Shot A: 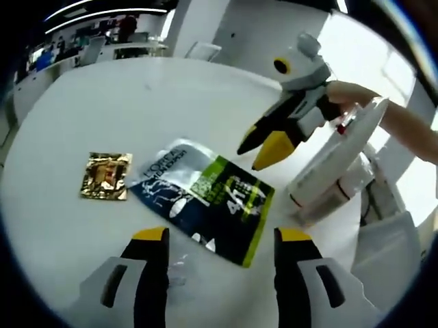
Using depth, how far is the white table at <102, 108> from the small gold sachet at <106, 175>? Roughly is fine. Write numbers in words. Seventeen centimetres.
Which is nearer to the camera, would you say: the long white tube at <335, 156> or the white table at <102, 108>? The long white tube.
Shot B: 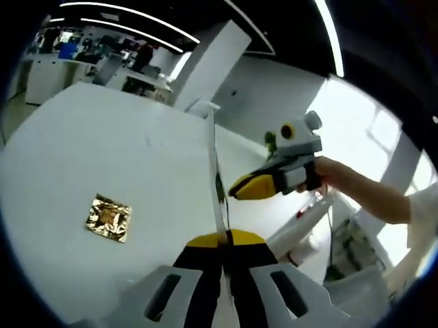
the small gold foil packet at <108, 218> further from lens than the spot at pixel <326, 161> No.
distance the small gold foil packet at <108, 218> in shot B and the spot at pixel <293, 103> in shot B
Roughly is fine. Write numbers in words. Two hundred ninety-one centimetres.
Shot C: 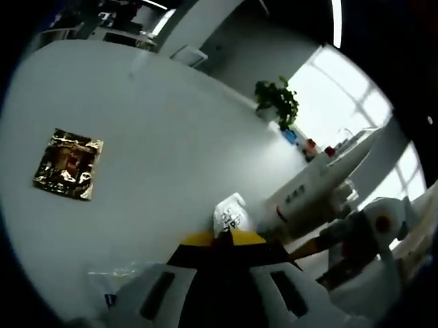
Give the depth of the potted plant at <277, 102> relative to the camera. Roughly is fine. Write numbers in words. Eighty-three centimetres.
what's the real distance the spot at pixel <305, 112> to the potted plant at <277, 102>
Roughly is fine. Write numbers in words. One hundred fifty-nine centimetres.
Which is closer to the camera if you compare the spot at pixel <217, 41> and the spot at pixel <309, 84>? The spot at pixel <309, 84>.
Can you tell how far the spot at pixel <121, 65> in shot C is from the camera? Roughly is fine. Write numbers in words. Twenty-five centimetres.
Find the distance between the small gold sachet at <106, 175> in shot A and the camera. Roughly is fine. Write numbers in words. Thirteen centimetres.
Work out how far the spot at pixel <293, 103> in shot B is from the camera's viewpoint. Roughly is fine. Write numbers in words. Two hundred thirty-three centimetres.
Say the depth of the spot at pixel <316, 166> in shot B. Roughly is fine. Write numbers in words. Twenty centimetres.
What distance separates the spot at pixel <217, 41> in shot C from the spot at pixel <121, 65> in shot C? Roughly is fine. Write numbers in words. Three hundred thirty-eight centimetres.
